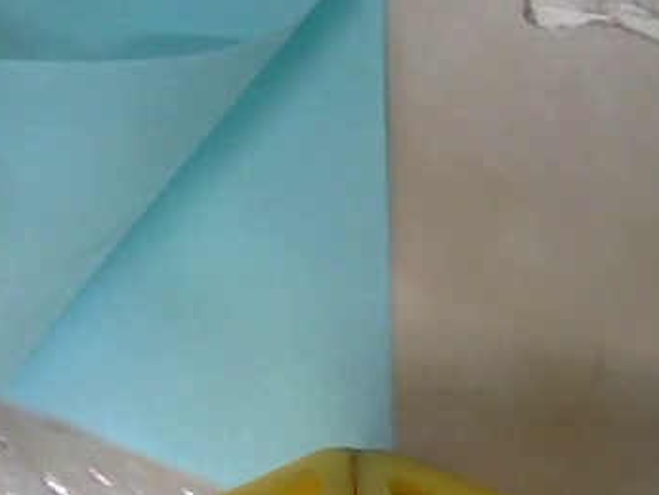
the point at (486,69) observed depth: 2.9 inches
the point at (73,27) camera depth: 4.0 inches
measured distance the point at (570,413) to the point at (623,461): 0.3 inches
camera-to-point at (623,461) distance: 3.1 inches
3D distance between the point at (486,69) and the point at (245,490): 2.0 inches
